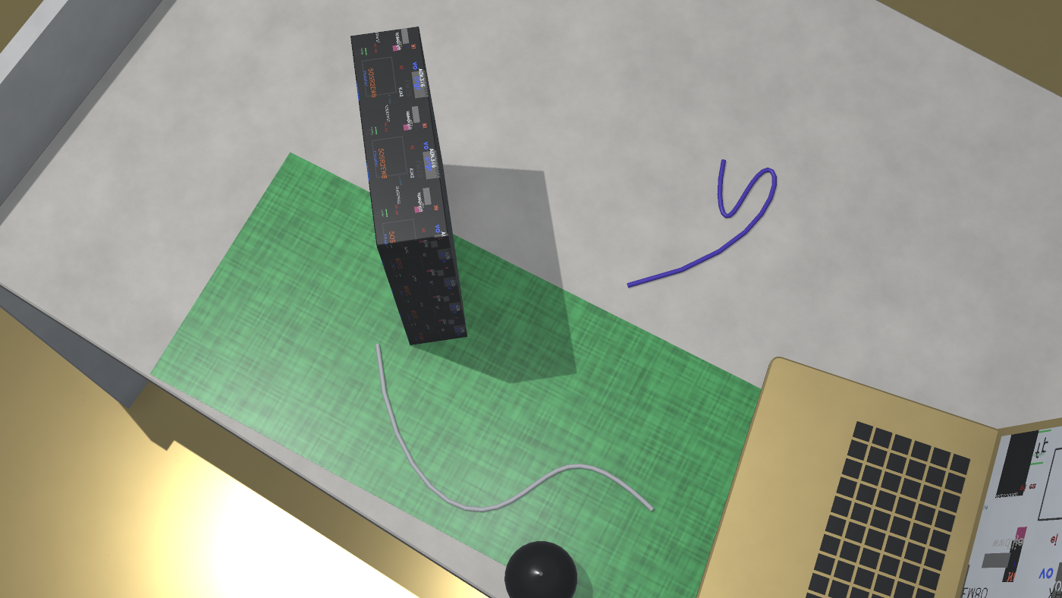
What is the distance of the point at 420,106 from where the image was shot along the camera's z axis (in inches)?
44.79

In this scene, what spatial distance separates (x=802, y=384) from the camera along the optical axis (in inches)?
53.18

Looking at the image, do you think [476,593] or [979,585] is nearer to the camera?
[979,585]

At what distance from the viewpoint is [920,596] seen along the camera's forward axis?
128.8 centimetres

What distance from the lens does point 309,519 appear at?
6.424 feet

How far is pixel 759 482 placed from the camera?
1.322 metres

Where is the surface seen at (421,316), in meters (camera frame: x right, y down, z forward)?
(-0.101, 0.016, 1.294)

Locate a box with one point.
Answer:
[408, 184]

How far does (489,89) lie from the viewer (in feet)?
4.797

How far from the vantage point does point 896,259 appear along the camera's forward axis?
4.596 ft

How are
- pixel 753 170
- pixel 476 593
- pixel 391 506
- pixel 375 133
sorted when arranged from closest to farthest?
1. pixel 375 133
2. pixel 391 506
3. pixel 753 170
4. pixel 476 593

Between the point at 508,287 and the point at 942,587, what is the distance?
0.500 meters

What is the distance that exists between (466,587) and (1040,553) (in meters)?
0.920

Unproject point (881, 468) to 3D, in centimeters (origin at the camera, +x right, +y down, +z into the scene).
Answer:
(33.1, 16.1, 132.5)

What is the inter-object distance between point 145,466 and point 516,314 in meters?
0.829

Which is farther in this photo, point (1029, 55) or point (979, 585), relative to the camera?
point (1029, 55)

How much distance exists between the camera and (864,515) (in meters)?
1.311

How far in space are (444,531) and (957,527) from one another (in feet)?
1.576
